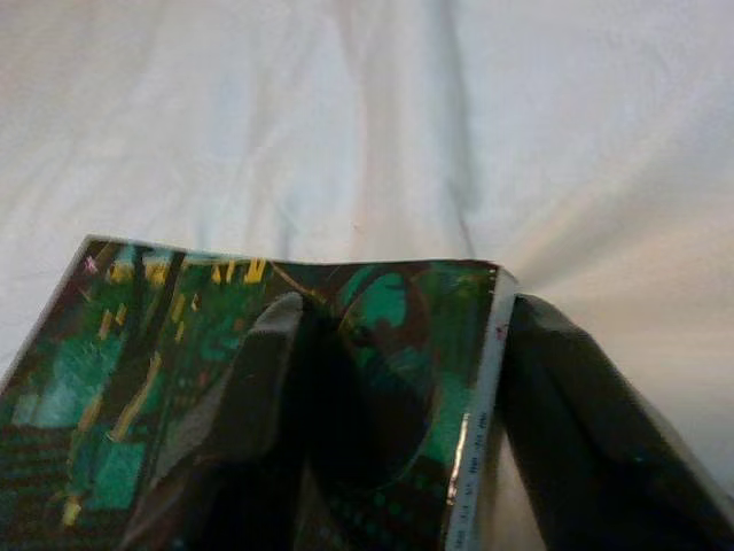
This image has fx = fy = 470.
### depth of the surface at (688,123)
Around 10.7 centimeters

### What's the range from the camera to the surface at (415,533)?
Around 7.3 centimeters

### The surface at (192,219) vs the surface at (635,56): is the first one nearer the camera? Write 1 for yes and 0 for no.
0

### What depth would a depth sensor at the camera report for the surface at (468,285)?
Around 9.0 centimeters

